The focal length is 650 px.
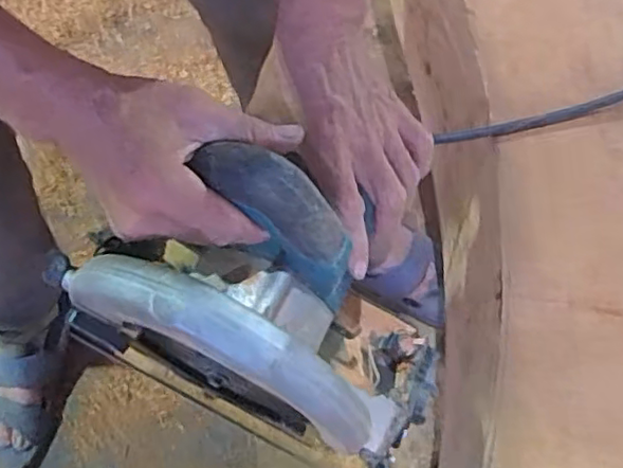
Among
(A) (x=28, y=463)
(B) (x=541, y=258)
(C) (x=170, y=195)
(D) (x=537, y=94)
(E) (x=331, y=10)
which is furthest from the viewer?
(A) (x=28, y=463)

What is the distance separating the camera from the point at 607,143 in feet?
1.933

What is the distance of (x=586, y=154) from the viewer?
0.587 m

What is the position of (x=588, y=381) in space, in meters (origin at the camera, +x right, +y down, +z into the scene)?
(0.206, 0.111, 0.489)

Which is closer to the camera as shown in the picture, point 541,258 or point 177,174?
point 177,174

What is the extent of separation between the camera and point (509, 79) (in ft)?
2.082

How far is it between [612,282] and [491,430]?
0.531 ft

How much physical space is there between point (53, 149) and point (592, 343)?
0.819 metres

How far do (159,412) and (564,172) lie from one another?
0.550m

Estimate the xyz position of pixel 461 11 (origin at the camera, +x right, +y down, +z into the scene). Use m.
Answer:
(0.156, -0.231, 0.701)

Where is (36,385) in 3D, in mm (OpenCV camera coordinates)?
(-349, 193, 806)

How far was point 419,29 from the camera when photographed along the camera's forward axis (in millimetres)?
859

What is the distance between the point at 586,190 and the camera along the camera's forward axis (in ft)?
1.874

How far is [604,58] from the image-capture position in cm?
63.9

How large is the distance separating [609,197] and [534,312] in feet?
0.433

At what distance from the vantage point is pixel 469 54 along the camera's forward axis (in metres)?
0.681

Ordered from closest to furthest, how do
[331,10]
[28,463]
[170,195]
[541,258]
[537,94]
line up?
[170,195] → [331,10] → [541,258] → [537,94] → [28,463]

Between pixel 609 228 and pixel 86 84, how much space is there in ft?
1.402

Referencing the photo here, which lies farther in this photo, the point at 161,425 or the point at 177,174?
the point at 161,425

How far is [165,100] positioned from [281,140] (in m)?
0.068

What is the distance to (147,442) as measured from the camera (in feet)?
2.605

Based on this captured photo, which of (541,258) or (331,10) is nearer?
(331,10)

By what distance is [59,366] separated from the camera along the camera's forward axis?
82.6 centimetres
